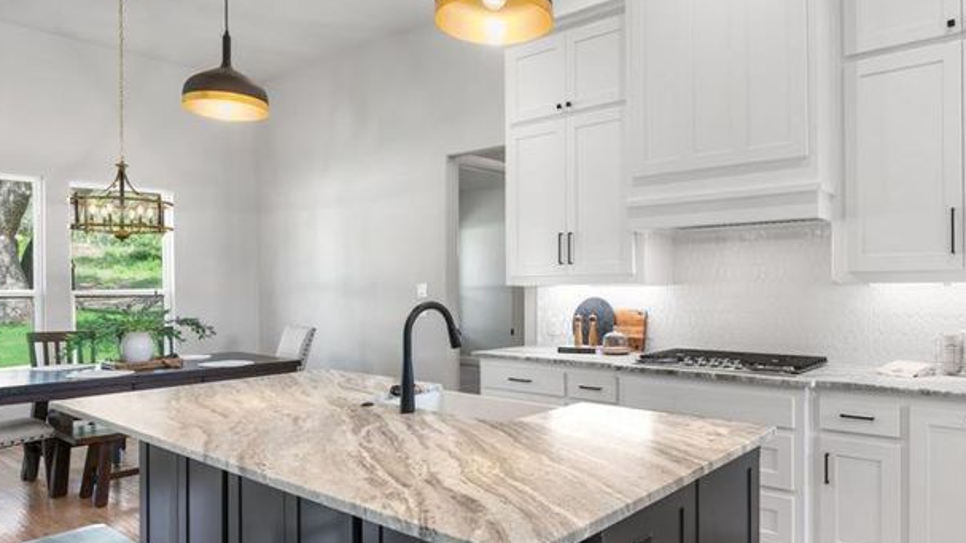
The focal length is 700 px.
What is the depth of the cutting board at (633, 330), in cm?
421.9
